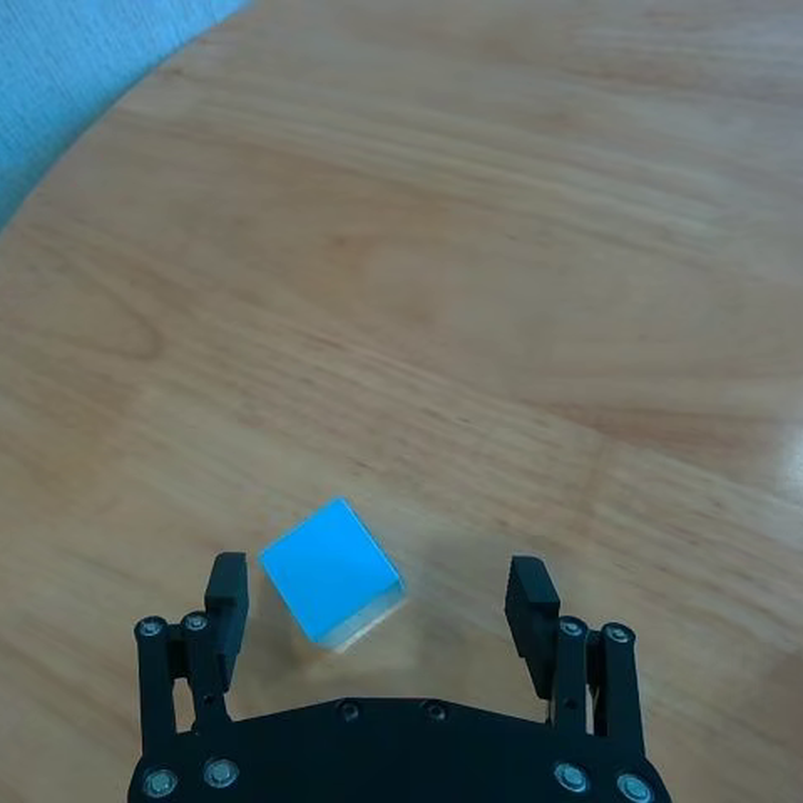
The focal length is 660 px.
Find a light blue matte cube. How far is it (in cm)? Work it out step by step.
Location: (335, 577)
Endpoints: (290, 607), (377, 545)
Apparent span = sqrt((377 - 290)**2 + (607 - 545)**2) = 107 px
Real span ~ 3.0 cm
Depth = focal length * real span / apparent span = 660 * 3.0 / 107 = 18.5 cm
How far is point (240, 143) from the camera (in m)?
0.305
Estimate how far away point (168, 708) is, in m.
0.123
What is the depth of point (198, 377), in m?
0.256
